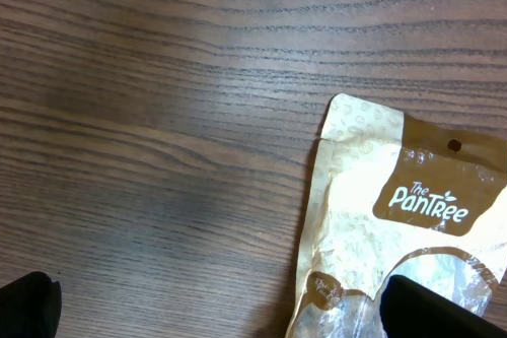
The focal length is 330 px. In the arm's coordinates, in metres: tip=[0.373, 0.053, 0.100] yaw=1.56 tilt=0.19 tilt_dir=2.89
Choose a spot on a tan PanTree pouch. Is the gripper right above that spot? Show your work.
Tan PanTree pouch: pixel (421, 214)
Where the gripper would land: (202, 183)
Offset right in the picture ≈ 0.131 m
Offset up in the picture ≈ -0.016 m
Picture right, in the arm's axes = (cos(yaw), sin(yaw)) = (cos(1.56), sin(1.56)) = (0.011, 1.000)
Picture up, in the arm's axes = (-sin(yaw), cos(yaw)) = (-1.000, 0.011)
Move = offset right * picture right + offset up * picture up = 0.131 * (0.011, 1.000) + (-0.016) * (-1.000, 0.011) = (0.017, 0.131) m
Target = tip + move = (0.373, 0.053) + (0.017, 0.131) = (0.390, 0.184) m
Length of the move = sqrt(0.017^2 + 0.131^2) = 0.132 m
Lined up (within 0.02 m)? 0.132 >= 0.02, so no
